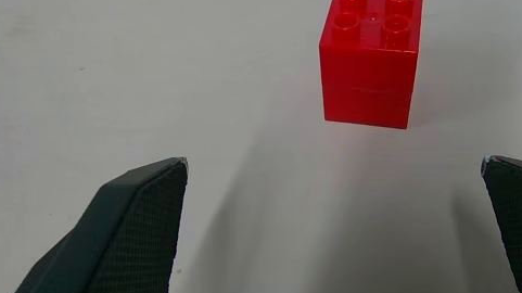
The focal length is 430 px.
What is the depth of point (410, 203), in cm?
12.4
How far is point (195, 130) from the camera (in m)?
0.150
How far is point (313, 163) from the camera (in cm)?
13.7
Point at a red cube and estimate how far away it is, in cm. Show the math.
Location: (370, 56)
Opposite edges: (319, 48), (416, 59)
Size in pixels = √((416 − 319)² + (59 − 48)²) = 98 px
Actual size ≈ 2.7 cm
Distance = focal length × actual size ÷ size in pixels = 430 × 2.7 ÷ 98 = 11.8 cm
